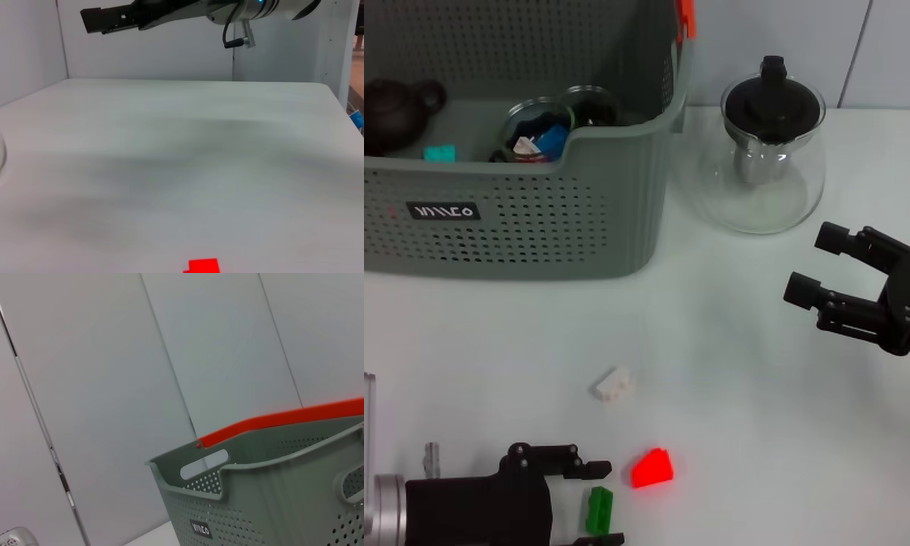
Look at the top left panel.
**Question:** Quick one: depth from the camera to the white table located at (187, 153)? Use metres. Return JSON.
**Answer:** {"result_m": 0.429}

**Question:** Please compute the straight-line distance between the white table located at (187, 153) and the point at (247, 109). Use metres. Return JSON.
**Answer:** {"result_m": 0.199}

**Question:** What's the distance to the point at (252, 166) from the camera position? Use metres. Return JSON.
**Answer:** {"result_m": 0.393}

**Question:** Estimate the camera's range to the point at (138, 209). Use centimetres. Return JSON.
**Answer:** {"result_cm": 31.8}

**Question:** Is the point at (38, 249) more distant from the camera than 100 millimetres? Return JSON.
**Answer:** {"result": true}

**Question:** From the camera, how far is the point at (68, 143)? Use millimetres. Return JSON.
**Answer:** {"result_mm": 476}

